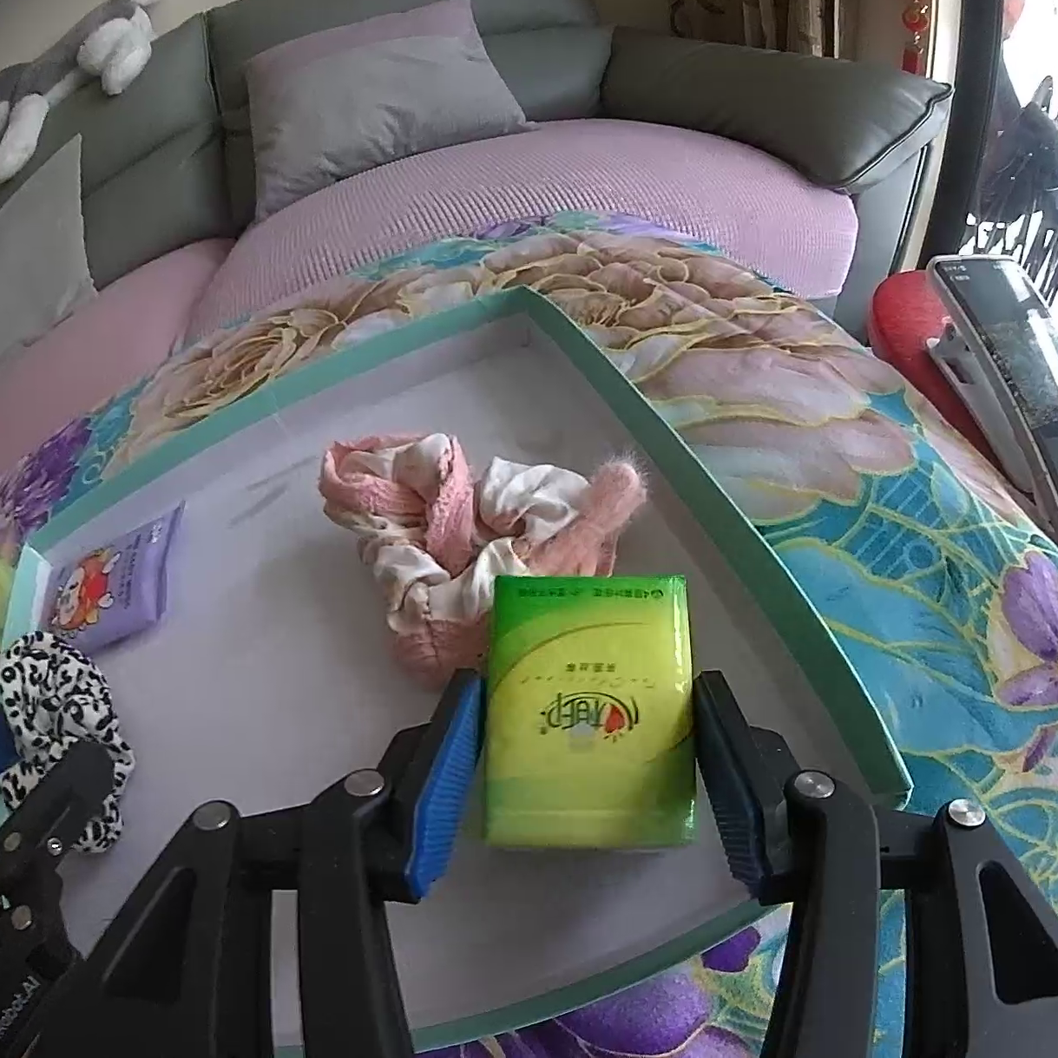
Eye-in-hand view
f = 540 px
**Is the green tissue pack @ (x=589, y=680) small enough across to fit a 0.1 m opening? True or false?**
True

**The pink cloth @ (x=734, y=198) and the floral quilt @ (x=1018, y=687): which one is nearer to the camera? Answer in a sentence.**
Of the pink cloth @ (x=734, y=198) and the floral quilt @ (x=1018, y=687), the camera is closer to the floral quilt.

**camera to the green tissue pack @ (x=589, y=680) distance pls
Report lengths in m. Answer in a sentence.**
The green tissue pack @ (x=589, y=680) appears at a camera distance of 0.107 m.

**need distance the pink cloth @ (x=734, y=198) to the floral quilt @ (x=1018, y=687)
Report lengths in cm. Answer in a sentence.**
Going straight from the pink cloth @ (x=734, y=198) to the floral quilt @ (x=1018, y=687) covers 55.4 cm.

